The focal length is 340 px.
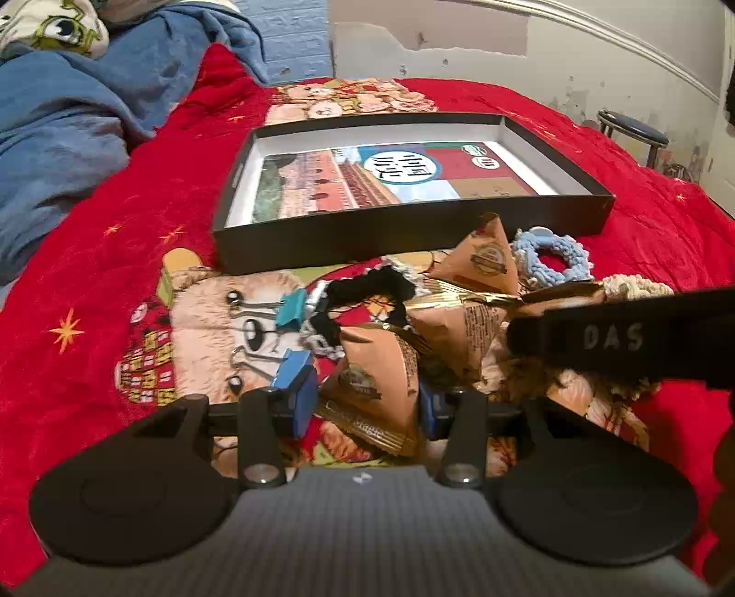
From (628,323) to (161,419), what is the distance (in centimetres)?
12.3

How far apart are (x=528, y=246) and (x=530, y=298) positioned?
78mm

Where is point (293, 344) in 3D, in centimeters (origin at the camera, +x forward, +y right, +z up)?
(18.9, -3.9, -3.0)

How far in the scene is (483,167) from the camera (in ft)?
1.08

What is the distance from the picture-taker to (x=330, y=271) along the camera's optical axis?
0.23 m

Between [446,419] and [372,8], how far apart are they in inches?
44.26

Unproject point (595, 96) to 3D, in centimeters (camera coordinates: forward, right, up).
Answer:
(107.3, 103.1, 87.2)

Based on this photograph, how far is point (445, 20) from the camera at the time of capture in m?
0.83

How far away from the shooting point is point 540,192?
0.29 meters

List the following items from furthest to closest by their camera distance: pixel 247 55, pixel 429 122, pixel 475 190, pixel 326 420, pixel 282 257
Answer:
pixel 247 55, pixel 429 122, pixel 475 190, pixel 282 257, pixel 326 420

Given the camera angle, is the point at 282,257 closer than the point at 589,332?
No

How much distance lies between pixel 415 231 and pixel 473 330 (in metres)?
0.10

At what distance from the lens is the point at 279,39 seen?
0.79 m

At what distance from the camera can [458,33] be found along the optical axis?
863mm

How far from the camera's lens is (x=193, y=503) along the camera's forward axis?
0.05 m

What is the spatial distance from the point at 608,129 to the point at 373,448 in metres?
1.44

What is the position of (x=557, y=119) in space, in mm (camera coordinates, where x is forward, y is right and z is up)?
(539, 387, 344)

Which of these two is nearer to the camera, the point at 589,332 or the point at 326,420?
the point at 589,332

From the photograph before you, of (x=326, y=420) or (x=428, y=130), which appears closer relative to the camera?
(x=326, y=420)

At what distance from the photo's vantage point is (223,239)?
208 millimetres

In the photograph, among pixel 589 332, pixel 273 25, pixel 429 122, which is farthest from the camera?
pixel 273 25

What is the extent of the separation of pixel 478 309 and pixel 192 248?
22.2cm

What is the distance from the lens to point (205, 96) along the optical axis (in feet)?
1.78
